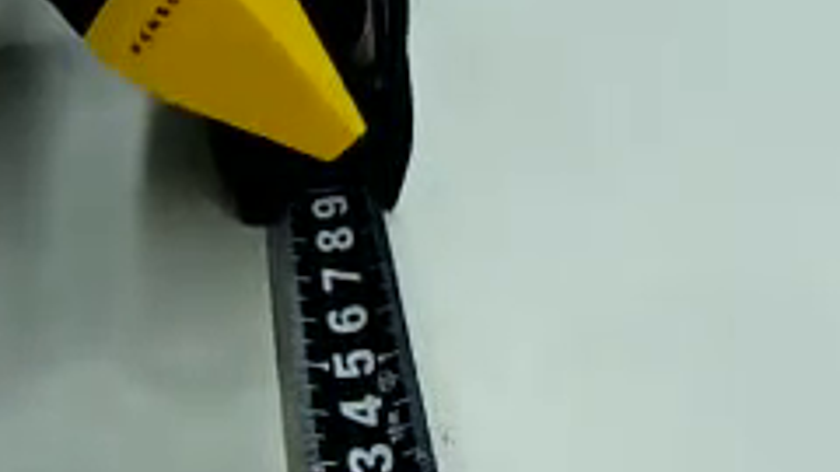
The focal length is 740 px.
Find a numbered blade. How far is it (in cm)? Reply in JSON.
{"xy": [362, 456], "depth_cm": 12.6}
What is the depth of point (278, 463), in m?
0.14
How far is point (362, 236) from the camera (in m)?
0.15
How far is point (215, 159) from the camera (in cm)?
18.4
